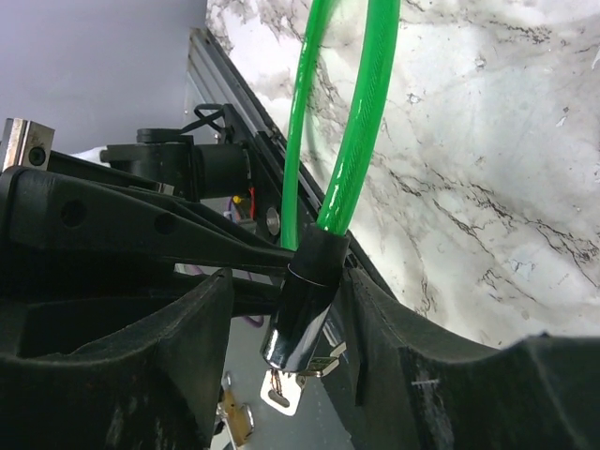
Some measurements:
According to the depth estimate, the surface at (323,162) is 0.314m from the camera.
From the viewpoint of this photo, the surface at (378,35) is 0.133m away.
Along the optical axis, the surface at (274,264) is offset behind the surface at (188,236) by 0.021m.
